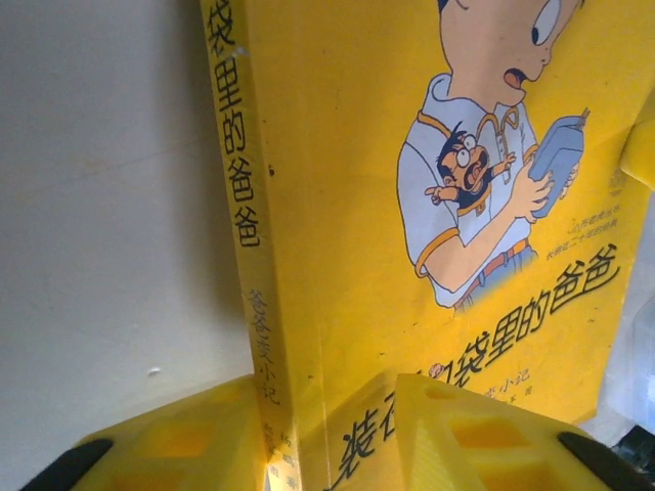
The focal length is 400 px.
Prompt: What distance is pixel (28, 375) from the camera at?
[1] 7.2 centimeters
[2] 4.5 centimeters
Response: 1

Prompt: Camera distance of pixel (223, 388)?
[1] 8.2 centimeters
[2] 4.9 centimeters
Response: 1

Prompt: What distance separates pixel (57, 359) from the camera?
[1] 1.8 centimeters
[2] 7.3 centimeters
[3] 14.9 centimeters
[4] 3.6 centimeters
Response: 2

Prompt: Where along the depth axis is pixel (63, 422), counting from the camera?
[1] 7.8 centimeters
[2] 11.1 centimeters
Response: 1

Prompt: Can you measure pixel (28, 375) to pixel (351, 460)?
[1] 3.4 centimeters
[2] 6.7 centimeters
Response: 2

